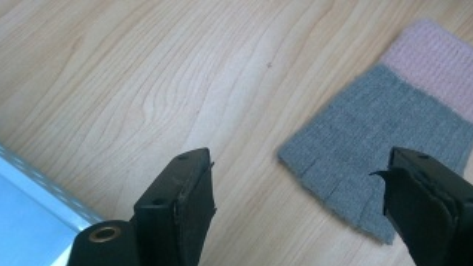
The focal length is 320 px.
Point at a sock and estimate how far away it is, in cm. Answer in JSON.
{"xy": [418, 104], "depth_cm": 21.8}
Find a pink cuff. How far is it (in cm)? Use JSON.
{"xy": [439, 63], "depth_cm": 22.2}
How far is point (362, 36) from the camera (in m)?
0.247
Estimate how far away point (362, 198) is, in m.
0.206
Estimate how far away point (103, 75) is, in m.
0.226
